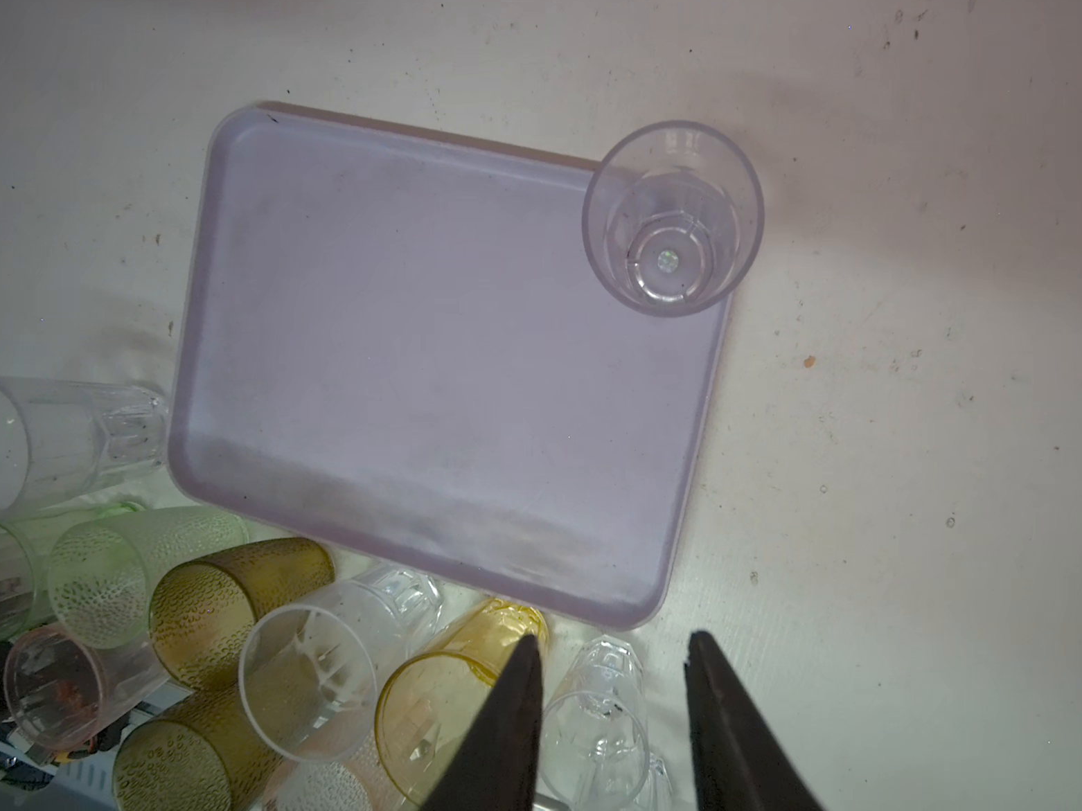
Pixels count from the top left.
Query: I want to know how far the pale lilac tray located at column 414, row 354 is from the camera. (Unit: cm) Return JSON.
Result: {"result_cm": 32.7}
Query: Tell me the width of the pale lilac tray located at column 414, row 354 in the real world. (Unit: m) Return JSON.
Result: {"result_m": 0.382}
